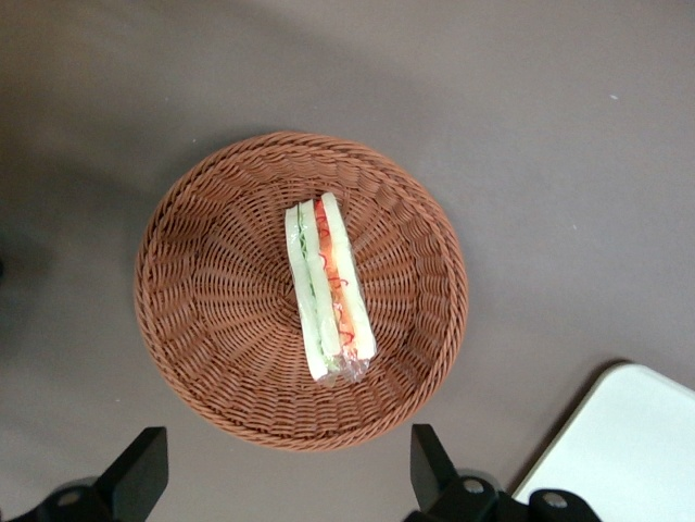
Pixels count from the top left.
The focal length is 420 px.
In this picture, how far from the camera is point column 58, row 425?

~460 millimeters

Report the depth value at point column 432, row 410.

~457 millimeters

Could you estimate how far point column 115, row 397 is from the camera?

~452 millimeters

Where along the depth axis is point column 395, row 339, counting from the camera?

~424 millimeters

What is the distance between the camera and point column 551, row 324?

~434 millimeters

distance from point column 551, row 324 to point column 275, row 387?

~293 millimeters

